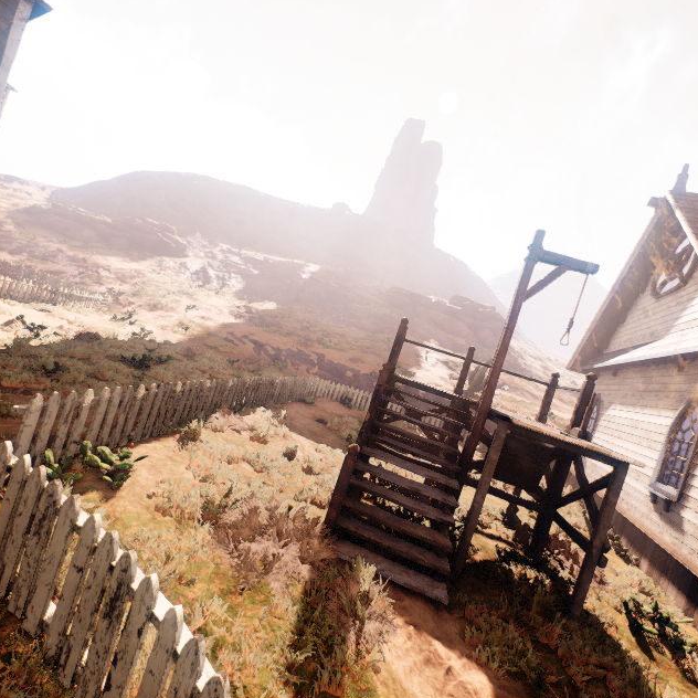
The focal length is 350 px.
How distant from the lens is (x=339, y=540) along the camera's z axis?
4632 millimetres

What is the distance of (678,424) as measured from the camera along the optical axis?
26.5ft

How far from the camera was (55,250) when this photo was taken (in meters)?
32.5

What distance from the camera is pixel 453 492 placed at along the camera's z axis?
594 cm

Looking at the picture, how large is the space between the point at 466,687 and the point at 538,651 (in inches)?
59.1

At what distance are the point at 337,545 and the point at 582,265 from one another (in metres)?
5.70

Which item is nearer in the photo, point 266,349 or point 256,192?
point 266,349

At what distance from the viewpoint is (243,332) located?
24.6 metres

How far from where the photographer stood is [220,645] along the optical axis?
116 inches

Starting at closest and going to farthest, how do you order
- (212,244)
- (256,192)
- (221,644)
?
1. (221,644)
2. (212,244)
3. (256,192)

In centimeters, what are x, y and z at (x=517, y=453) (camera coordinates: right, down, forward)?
(299, 185, 627)

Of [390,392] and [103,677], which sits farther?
[390,392]

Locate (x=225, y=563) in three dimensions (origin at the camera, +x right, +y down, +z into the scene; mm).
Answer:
(-1219, 2119, 3497)

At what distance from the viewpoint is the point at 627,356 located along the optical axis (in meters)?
11.1

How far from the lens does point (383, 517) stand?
486 centimetres

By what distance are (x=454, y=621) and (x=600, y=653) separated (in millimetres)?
1894

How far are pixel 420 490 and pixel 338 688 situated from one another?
8.77 ft

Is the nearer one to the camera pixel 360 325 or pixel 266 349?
pixel 266 349

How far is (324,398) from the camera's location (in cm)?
1582

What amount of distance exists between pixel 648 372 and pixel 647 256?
4450mm

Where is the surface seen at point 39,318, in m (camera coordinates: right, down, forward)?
(-13.02, -1.29, 14.88)

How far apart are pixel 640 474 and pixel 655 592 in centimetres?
312

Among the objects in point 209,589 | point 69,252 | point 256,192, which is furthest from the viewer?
point 256,192
